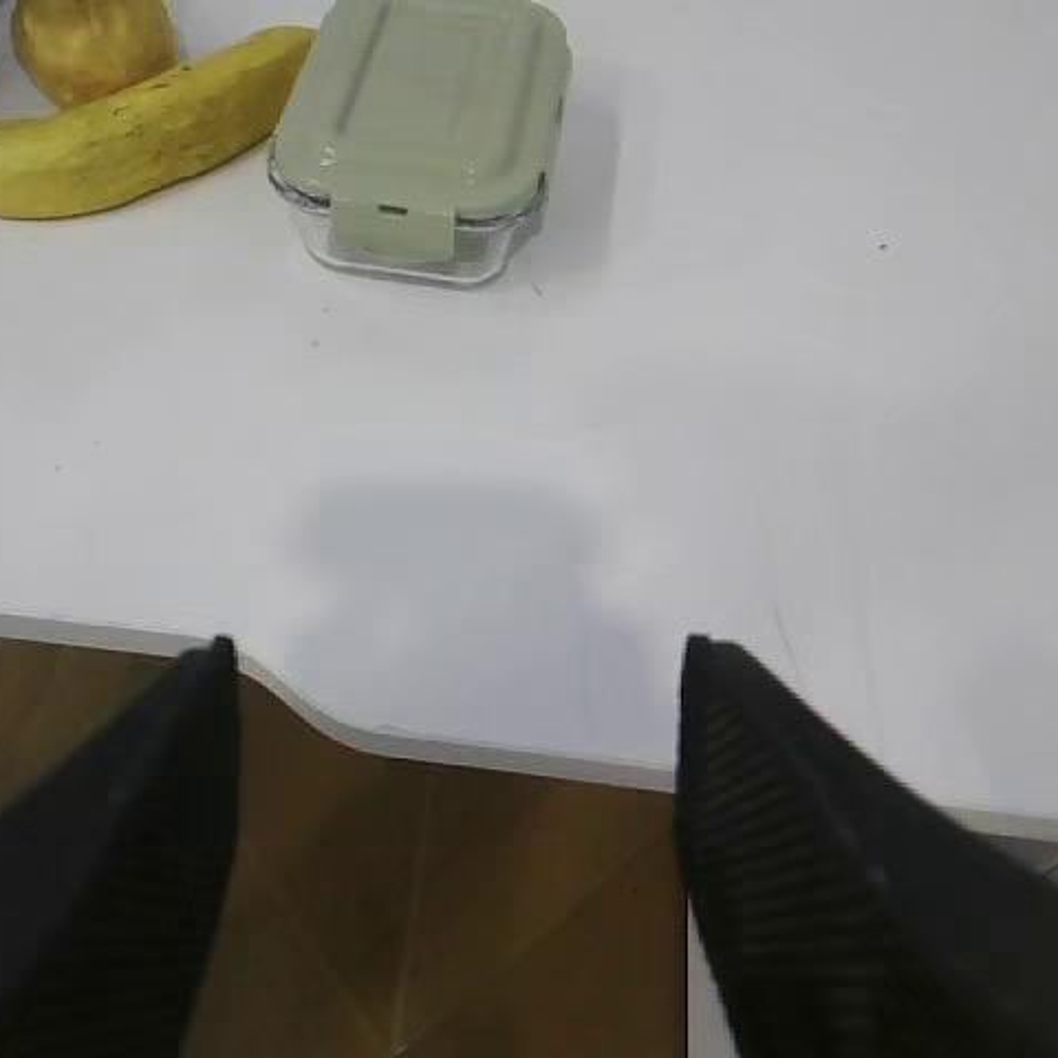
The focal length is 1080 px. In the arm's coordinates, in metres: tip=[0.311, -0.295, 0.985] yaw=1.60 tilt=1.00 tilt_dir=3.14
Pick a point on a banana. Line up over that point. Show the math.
Banana: at (106, 131)
Spot straight below the gripper: (408, 990)
Offset right in the picture ~ -0.123 m
Offset up in the picture ~ 0.314 m
Picture right, in the arm's axes = (cos(yaw), sin(yaw)) = (cos(1.60), sin(1.60)) = (-0.029, 1.000)
Picture up, in the arm's axes = (-sin(yaw), cos(yaw)) = (-1.000, -0.029)
Move = offset right * picture right + offset up * picture up = -0.123 * (-0.029, 1.000) + 0.314 * (-1.000, -0.029) = (-0.310, -0.132) m
Goal = tip + move = (0.311, -0.295) + (-0.310, -0.132) = (0.001, -0.427) m
Length of the move = sqrt((-0.310)**2 + (-0.132)**2) = 0.337 m
Lined up to begin with (within 0.02 m)? 0.337 >= 0.02, so no
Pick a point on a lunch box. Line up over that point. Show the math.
Lunch box: at (424, 131)
Spot straight below the gripper: (408, 990)
Offset right in the picture ~ 0.002 m
Offset up in the picture ~ 0.285 m
Picture right, in the arm's axes = (cos(yaw), sin(yaw)) = (cos(1.60), sin(1.60)) = (-0.029, 1.000)
Picture up, in the arm's axes = (-sin(yaw), cos(yaw)) = (-1.000, -0.029)
Move = offset right * picture right + offset up * picture up = 0.002 * (-0.029, 1.000) + 0.285 * (-1.000, -0.029) = (-0.285, -0.006) m
Goal = tip + move = (0.311, -0.295) + (-0.285, -0.006) = (0.026, -0.301) m
Length of the move = sqrt((-0.285)**2 + (-0.006)**2) = 0.285 m
Lined up to begin with (within 0.02 m)? 0.285 >= 0.02, so no
